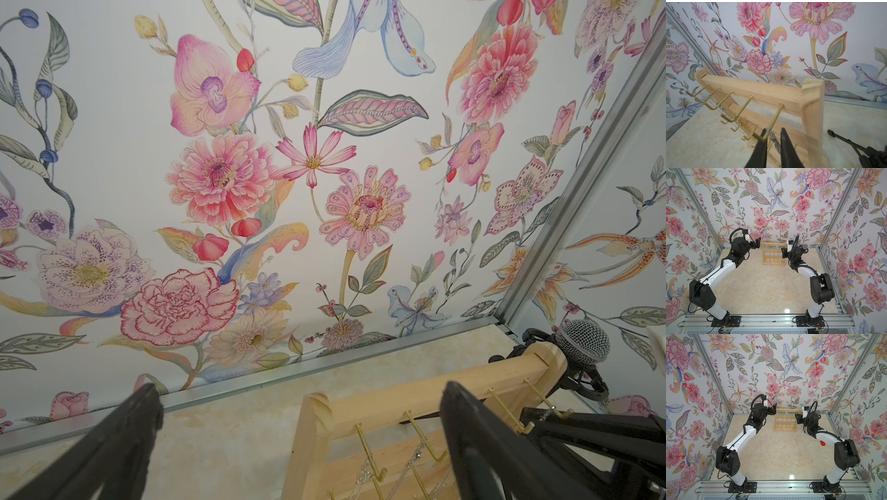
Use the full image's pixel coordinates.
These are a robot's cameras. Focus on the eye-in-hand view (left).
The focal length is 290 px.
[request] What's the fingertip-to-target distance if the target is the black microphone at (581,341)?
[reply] roughly 0.442 metres
